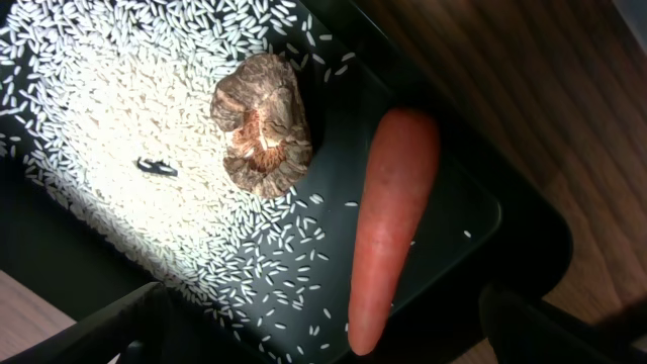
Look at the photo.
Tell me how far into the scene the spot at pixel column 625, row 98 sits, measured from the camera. 6.2 inches
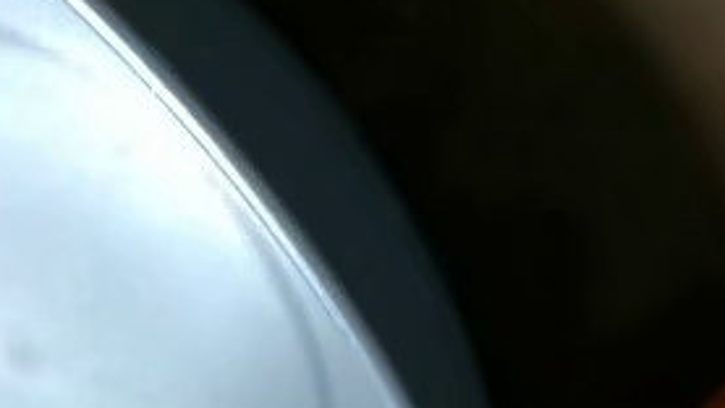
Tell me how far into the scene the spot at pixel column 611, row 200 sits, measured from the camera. 3.9 inches
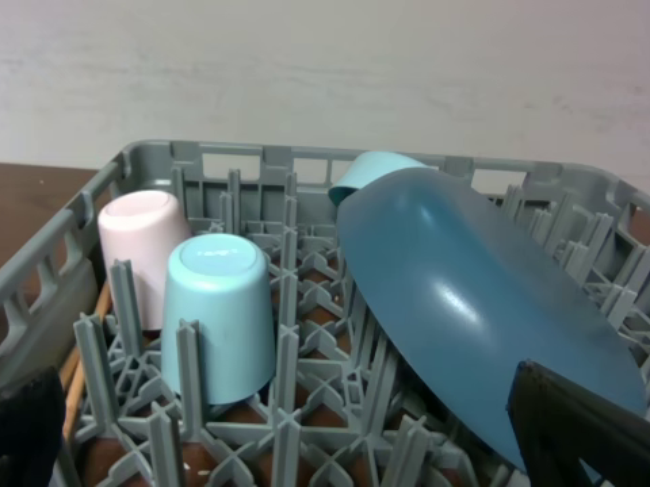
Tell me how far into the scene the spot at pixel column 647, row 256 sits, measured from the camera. 15.3 inches
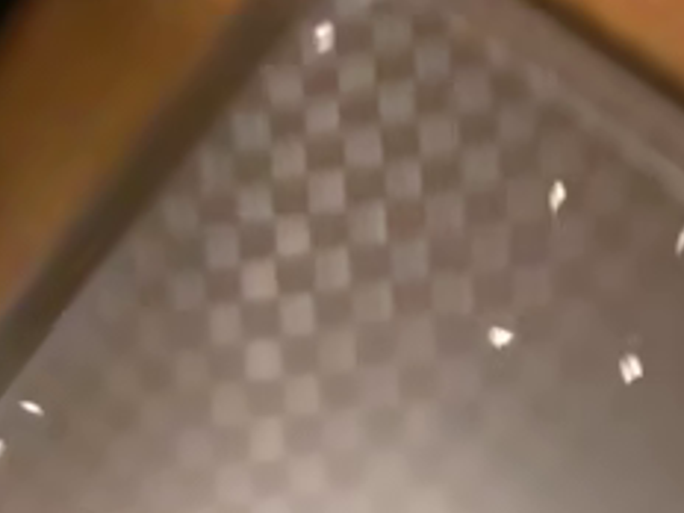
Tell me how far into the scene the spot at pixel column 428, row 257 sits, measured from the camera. 11.4 inches
